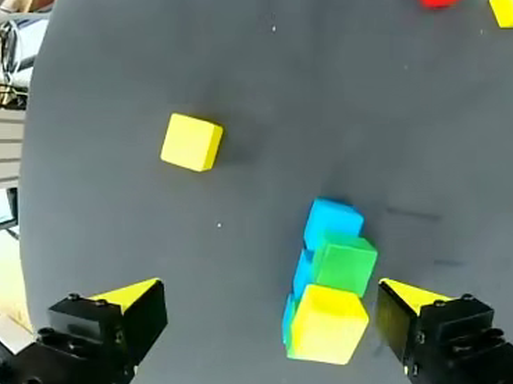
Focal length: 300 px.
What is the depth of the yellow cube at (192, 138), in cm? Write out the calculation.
Real span ≈ 3.1 cm
Edges: (184, 166), (198, 119)
Span in the image = √((198 − 184)² + (166 − 119)²) = 49 px
Depth = focal length × real span / span in the image = 300 × 3.1 / 49 = 19.0 cm
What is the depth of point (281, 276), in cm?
21.8
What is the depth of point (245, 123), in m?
0.206
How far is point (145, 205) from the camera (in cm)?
21.2
